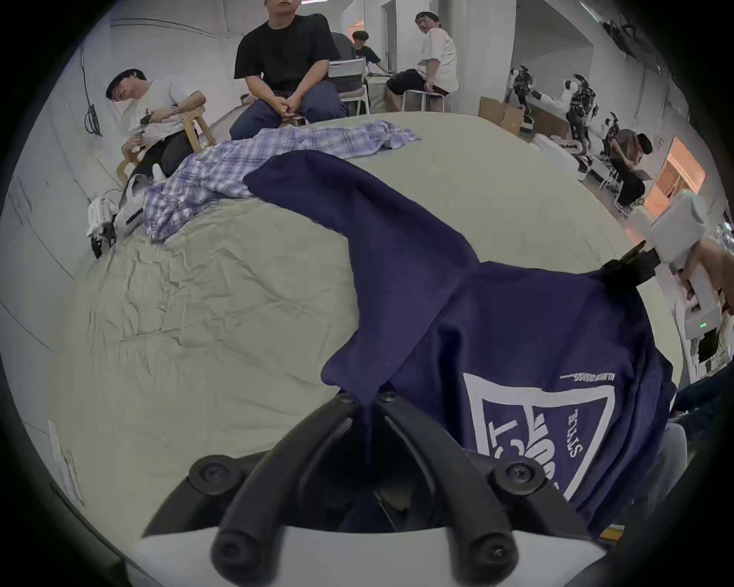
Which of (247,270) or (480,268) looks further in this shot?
(247,270)

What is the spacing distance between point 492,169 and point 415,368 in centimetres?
45.6

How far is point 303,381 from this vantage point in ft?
0.587

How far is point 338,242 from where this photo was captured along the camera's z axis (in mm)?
263

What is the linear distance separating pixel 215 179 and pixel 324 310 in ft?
1.316

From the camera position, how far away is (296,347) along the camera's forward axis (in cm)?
19.5

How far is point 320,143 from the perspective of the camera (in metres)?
0.403

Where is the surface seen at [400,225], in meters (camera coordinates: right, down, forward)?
(0.038, -0.077, 0.234)

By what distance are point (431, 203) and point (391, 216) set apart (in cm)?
10.0

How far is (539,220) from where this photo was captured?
0.284 metres

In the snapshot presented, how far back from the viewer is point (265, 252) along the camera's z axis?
262mm

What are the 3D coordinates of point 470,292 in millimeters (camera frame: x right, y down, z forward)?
(100, -2, 196)

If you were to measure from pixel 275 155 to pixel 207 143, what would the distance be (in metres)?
1.027

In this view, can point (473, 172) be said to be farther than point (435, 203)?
Yes

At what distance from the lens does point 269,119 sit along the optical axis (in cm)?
70.4

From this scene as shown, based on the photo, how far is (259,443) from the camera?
148 millimetres

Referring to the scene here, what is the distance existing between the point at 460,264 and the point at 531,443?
18.8cm

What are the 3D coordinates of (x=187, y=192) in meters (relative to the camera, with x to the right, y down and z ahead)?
(-0.390, -0.222, 0.330)

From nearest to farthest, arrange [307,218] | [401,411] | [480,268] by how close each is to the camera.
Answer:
1. [401,411]
2. [480,268]
3. [307,218]

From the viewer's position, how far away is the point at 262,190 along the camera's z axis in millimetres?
335

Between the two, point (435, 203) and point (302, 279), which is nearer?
point (302, 279)

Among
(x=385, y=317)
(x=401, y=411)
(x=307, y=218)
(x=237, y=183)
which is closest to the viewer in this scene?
(x=401, y=411)

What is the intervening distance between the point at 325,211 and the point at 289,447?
281 mm
